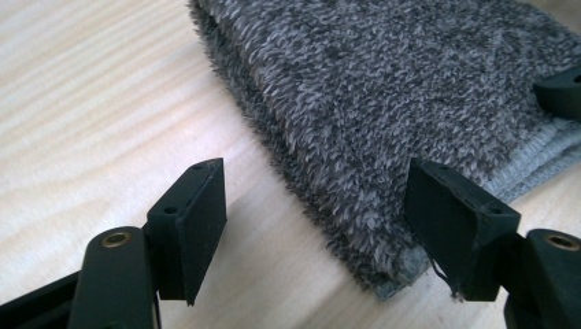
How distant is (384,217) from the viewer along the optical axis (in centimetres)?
8.7

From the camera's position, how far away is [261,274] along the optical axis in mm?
102

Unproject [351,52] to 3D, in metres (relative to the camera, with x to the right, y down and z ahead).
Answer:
(0.021, -0.040, 0.105)

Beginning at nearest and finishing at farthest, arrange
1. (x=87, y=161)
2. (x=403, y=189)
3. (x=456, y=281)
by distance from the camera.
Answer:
(x=456, y=281) < (x=403, y=189) < (x=87, y=161)

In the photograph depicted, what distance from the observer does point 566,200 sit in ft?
0.38

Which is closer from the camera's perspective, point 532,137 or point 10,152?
point 532,137

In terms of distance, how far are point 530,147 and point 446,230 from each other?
0.166 feet

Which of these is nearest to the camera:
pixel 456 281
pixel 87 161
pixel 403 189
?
pixel 456 281

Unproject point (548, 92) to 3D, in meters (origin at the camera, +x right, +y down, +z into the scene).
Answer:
(0.083, -0.023, 0.095)

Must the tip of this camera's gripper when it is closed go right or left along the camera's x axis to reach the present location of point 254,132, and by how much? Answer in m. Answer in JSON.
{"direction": "left", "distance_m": 0.025}

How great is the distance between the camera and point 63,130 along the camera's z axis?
0.12 m

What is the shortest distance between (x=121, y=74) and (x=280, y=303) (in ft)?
0.40

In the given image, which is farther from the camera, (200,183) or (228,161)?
(228,161)

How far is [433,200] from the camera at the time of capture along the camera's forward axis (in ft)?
0.25

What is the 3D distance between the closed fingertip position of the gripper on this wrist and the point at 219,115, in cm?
5.1

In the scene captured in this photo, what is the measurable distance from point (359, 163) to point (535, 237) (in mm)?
45

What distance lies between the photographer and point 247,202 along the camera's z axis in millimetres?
112

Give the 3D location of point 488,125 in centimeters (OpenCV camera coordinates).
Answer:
(6.6, -1.3, 9.9)

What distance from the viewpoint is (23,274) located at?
9.9 centimetres

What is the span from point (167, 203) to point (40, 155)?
8.8cm

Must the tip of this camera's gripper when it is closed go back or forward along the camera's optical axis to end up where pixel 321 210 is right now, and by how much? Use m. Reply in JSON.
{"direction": "back", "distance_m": 0.019}

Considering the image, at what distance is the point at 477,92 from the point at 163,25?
14.5 centimetres

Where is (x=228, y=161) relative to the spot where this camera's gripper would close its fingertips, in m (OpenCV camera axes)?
(-0.035, -0.009, 0.006)

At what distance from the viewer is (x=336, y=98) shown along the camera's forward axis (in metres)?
0.10

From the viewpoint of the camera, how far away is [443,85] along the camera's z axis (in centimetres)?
10.4

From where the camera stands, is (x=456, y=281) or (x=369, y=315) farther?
(x=369, y=315)

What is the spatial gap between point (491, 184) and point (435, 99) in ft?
0.11
